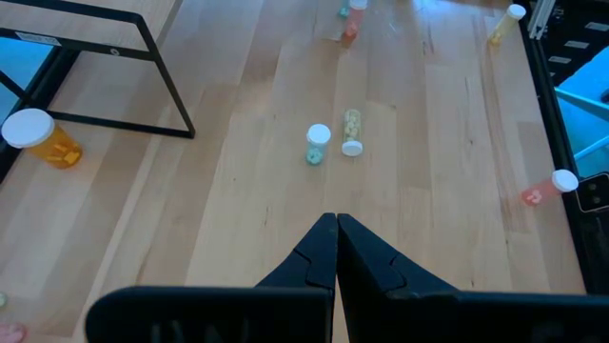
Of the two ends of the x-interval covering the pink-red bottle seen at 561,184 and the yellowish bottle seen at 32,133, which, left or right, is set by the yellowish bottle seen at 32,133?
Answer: Left
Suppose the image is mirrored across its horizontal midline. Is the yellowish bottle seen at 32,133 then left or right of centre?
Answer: Left
